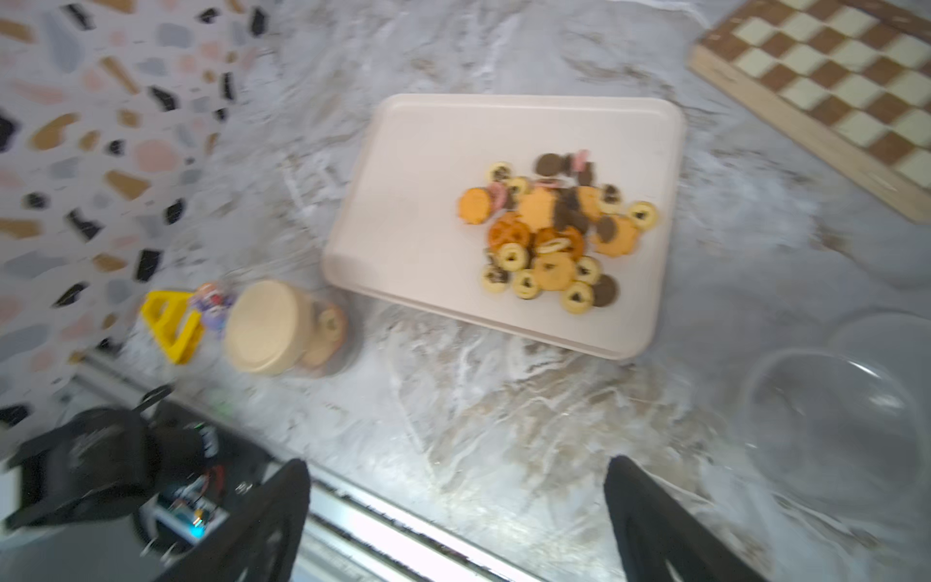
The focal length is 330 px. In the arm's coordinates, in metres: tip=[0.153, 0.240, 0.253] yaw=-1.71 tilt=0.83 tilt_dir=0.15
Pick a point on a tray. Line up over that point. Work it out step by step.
Tray: at (402, 253)
Where the gripper would land: (535, 426)
Gap right in the image ≈ -0.145 m
Gap up in the image ≈ 0.182 m
Image right, in the arm's axes = (cos(yaw), sin(yaw)) = (cos(-1.71), sin(-1.71)) = (-0.139, -0.990)
Image up, in the arm's axes = (-sin(yaw), cos(yaw)) = (0.990, -0.139)
Move = gap right × image right + gap up × image up = -0.145 × (-0.139, -0.990) + 0.182 × (0.990, -0.139) = (0.200, 0.118) m
New position = tip + move = (0.153, 0.240) + (0.200, 0.118) = (0.353, 0.358) m
Distance to move = √(0.200² + 0.118²) = 0.232 m
Lined up to begin with (within 0.02 m)? 0.232 ≥ 0.02, so no
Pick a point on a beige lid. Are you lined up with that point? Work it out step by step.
Beige lid: at (266, 336)
Where the gripper would land: (535, 426)
Gap right in the image ≈ -0.218 m
Gap up in the image ≈ 0.071 m
Image right, in the arm's axes = (cos(yaw), sin(yaw)) = (cos(-1.71), sin(-1.71)) = (-0.139, -0.990)
Image up, in the arm's axes = (-sin(yaw), cos(yaw)) = (0.990, -0.139)
Move = gap right × image right + gap up × image up = -0.218 × (-0.139, -0.990) + 0.071 × (0.990, -0.139) = (0.101, 0.206) m
New position = tip + move = (0.153, 0.240) + (0.101, 0.206) = (0.254, 0.446) m
Distance to move = √(0.101² + 0.206²) = 0.229 m
Lined up (within 0.02 m)? 0.229 ≥ 0.02, so no
